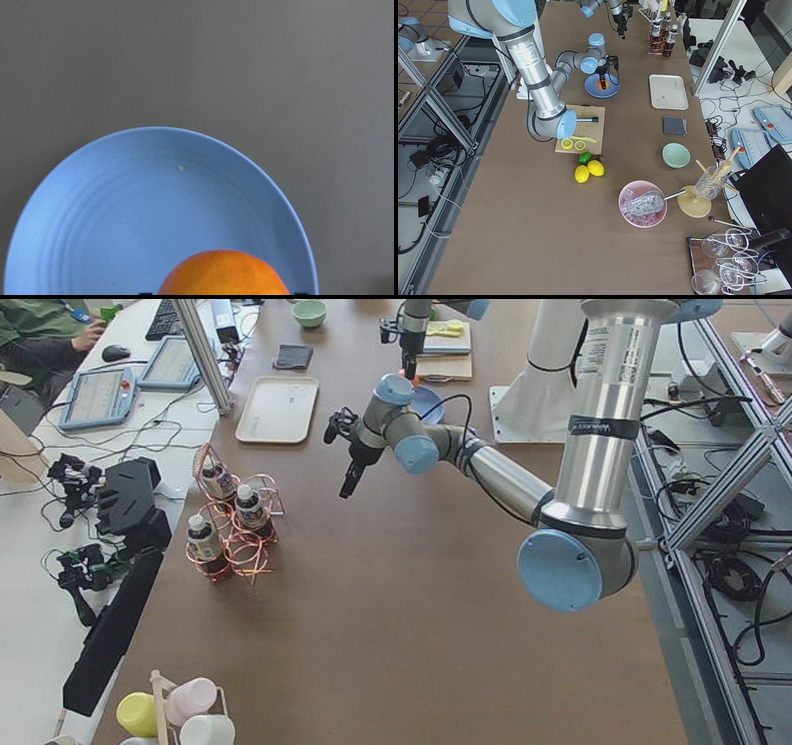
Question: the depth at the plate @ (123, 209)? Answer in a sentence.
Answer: The distance between the lens and the plate @ (123, 209) is 239 mm.

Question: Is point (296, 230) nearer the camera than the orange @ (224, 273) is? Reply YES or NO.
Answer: NO

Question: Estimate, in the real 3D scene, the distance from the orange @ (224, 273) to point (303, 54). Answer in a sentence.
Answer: Between the orange @ (224, 273) and point (303, 54), the distance is 194 mm.

